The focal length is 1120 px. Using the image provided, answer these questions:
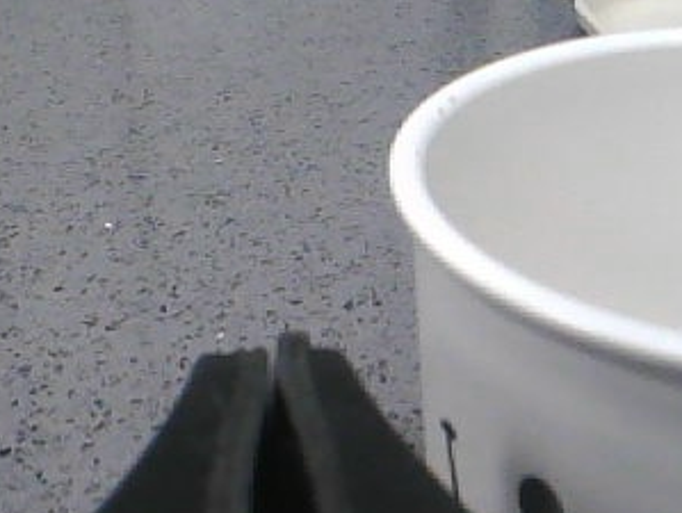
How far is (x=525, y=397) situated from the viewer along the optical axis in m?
0.125

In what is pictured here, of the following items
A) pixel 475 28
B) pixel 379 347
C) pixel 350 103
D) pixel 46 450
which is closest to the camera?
pixel 46 450

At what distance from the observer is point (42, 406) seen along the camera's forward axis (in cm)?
25.1

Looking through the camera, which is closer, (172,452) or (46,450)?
(172,452)

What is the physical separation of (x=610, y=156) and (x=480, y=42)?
10.04 inches

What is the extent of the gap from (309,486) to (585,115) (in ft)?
0.353

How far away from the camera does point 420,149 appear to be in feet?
0.499

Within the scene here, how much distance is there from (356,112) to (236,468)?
29.7cm

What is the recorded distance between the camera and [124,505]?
8.6 cm

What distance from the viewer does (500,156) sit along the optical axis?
6.98 inches

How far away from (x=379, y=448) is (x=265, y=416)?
1.5 centimetres

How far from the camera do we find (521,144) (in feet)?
0.589

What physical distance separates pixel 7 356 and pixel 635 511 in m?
0.184

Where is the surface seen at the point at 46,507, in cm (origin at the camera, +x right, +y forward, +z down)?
(-5.8, 22.3, 4.9)

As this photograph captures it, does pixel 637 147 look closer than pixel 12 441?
Yes

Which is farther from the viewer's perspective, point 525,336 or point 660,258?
point 660,258

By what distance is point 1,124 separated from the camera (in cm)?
39.8

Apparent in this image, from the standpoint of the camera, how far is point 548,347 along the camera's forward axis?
11.9 cm

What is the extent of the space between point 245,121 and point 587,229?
0.688 ft

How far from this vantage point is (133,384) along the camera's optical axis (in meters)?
0.256

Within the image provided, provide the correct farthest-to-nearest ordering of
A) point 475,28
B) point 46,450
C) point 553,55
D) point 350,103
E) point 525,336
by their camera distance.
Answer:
1. point 475,28
2. point 350,103
3. point 46,450
4. point 553,55
5. point 525,336

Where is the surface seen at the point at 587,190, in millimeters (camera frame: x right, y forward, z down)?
(41, 189, -11)

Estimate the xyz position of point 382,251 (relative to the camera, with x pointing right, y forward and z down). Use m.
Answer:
(0.011, 0.299, -0.001)
